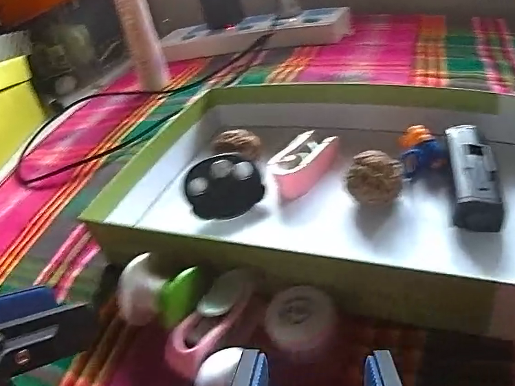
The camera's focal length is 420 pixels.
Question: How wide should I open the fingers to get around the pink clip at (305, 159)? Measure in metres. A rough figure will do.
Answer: about 0.03 meters

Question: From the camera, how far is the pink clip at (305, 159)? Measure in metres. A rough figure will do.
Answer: about 0.24 meters

